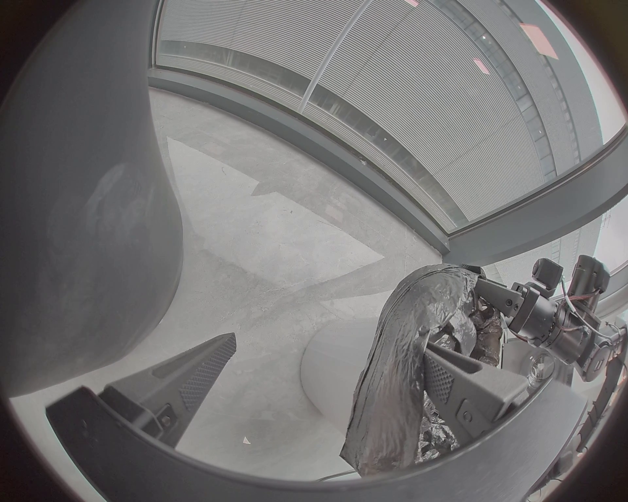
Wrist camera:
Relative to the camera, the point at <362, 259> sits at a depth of 16.2 inches.
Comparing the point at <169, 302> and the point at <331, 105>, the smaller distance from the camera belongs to the point at <169, 302>.
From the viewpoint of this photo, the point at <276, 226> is 13.3 inches away.
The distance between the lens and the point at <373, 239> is 17.9 inches.
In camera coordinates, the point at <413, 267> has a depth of 20.4 inches.
